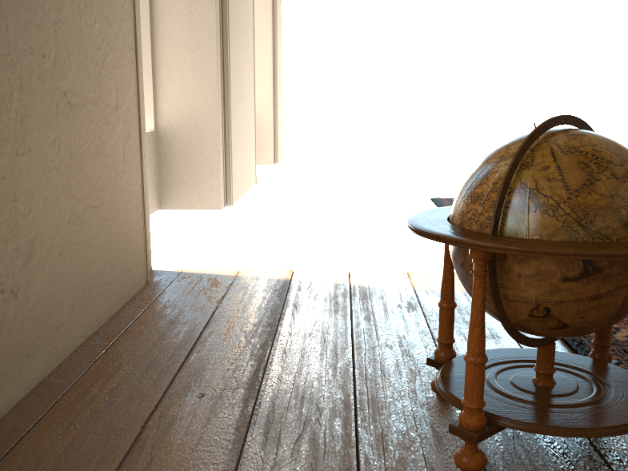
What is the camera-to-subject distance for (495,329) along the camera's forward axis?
4786 millimetres

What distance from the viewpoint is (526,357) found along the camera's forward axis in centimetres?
357

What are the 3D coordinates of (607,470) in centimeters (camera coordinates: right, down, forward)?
(121, 97, 294)

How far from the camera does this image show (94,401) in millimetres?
3587

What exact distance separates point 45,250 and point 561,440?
284 centimetres

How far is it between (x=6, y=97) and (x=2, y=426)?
62.5 inches

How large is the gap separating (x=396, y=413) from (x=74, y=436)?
153 centimetres

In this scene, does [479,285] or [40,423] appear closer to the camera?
[479,285]

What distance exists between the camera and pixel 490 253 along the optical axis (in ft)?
8.95

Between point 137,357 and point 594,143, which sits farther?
point 137,357

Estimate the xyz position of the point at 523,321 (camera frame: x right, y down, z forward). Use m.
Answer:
(0.86, 0.35, 2.93)

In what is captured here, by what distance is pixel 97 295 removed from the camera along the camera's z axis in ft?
15.6

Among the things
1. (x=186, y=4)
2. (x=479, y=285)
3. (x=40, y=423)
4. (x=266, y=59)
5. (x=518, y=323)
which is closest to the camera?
(x=479, y=285)

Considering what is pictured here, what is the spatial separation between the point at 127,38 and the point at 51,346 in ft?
8.47

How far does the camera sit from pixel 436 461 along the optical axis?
3.01 metres

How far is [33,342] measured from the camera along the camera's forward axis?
377cm

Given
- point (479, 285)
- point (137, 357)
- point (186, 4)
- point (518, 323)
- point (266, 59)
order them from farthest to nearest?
point (266, 59) → point (186, 4) → point (137, 357) → point (518, 323) → point (479, 285)

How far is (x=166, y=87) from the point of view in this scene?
10.00 m

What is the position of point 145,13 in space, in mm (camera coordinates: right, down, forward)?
(-2314, -3046, 9745)

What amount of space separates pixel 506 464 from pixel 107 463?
66.3 inches

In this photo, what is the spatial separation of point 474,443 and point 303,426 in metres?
0.84

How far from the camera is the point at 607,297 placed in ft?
9.06

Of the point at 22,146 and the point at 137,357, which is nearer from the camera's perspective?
the point at 22,146
